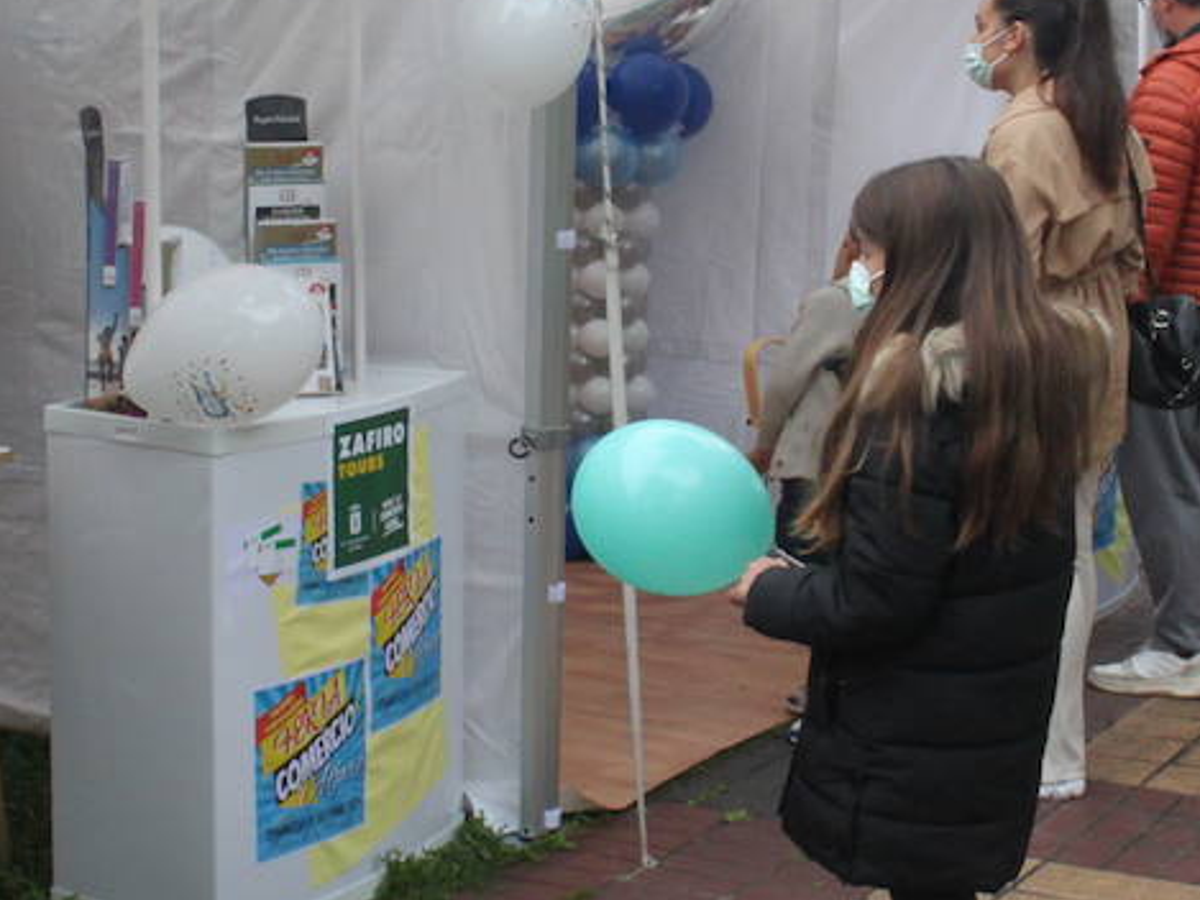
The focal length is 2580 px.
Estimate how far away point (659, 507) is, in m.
3.648
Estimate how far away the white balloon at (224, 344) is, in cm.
450.4
